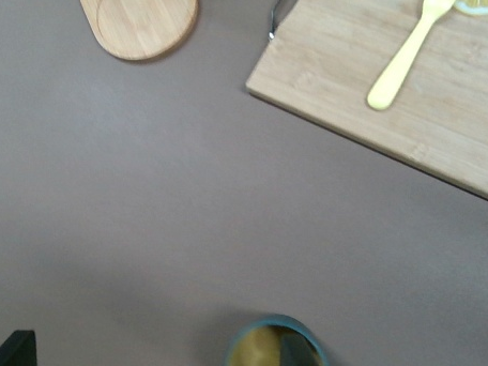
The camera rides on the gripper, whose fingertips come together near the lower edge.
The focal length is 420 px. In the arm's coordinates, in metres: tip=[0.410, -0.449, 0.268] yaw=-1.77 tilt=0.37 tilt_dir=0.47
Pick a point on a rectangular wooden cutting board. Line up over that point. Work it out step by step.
Rectangular wooden cutting board: pixel (454, 122)
Spot straight below the gripper: (240, 310)
Offset right in the picture ≈ 0.214 m
Offset up in the picture ≈ 0.173 m
Picture right, in the arm's axes = (cos(yaw), sin(yaw)) = (cos(-1.77), sin(-1.77)) = (-0.198, -0.980)
Picture up, in the arm's axes = (-sin(yaw), cos(yaw)) = (0.980, -0.198)
Move = offset right × picture right + offset up × picture up = 0.214 × (-0.198, -0.980) + 0.173 × (0.980, -0.198) = (0.127, -0.244) m
Goal = tip + move = (0.410, -0.449) + (0.127, -0.244) = (0.537, -0.693) m
Distance to move = √(0.127² + (-0.244)²) = 0.275 m
Lined up to begin with (within 0.02 m)? 0.275 ≥ 0.02, so no
